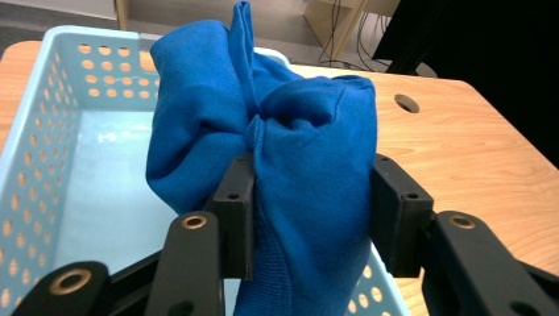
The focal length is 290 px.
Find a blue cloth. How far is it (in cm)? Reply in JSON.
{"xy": [264, 150], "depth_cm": 8.5}
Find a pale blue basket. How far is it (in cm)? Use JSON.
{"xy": [41, 163], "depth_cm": 18.7}
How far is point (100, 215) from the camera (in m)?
0.227
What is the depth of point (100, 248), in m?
0.213
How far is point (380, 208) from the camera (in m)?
0.083
